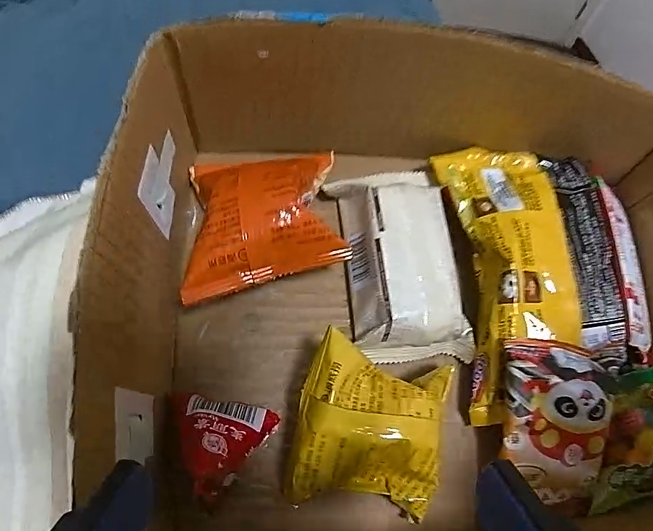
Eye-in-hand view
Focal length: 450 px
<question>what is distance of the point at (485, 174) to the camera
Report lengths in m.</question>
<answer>0.259 m or so.</answer>
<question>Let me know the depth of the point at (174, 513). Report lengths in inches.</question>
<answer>Estimated at 7.6 in.</answer>
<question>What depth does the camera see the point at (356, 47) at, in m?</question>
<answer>It's 0.203 m away.</answer>
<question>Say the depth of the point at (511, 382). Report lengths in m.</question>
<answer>I'd estimate 0.202 m.</answer>
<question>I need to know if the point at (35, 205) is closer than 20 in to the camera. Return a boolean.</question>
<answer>true</answer>
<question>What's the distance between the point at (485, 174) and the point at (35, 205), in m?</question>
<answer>Roughly 0.405 m.</answer>
